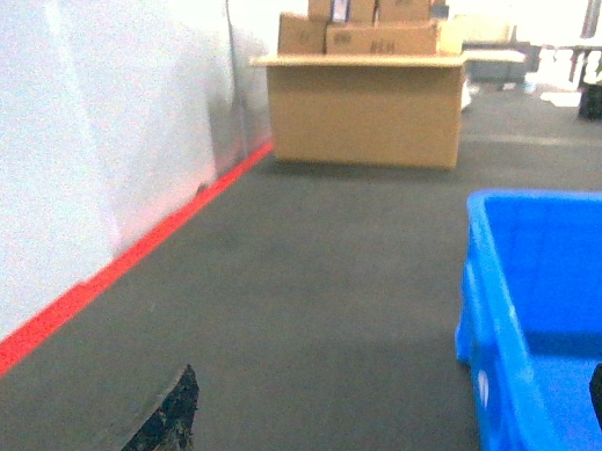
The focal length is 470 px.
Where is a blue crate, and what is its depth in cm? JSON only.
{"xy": [579, 281], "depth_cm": 48.3}
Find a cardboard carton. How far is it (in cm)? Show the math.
Location: (301, 34)
Edges: (280, 33), (325, 36)
Size in pixels = √((325 − 280)² + (36 − 33)²) = 45 px
Physical size ≈ 10.9 cm
Depth = focal length × physical size / size in pixels = 470 × 10.9 / 45 = 113.8 cm
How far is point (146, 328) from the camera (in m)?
0.566
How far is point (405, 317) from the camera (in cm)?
57.9
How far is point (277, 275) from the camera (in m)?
0.680
